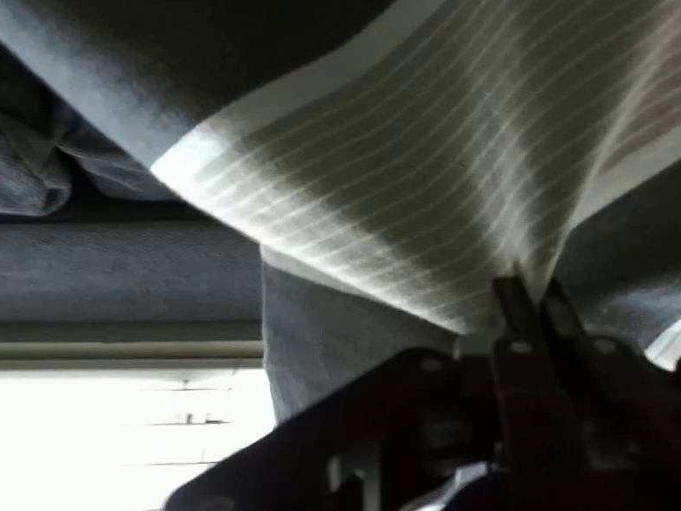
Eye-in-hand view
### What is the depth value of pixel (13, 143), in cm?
51.8 centimeters

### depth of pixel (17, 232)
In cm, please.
59.6 centimeters

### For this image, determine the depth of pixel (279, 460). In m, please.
0.095 meters

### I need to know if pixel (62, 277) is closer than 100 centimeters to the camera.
yep

